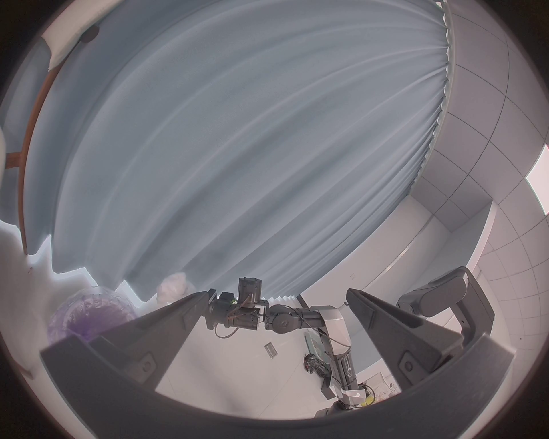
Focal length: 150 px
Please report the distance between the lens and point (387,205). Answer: approx. 149.4 centimeters
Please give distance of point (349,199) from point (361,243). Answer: approx. 184.1 centimeters
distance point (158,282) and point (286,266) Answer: approx. 78.4 centimeters
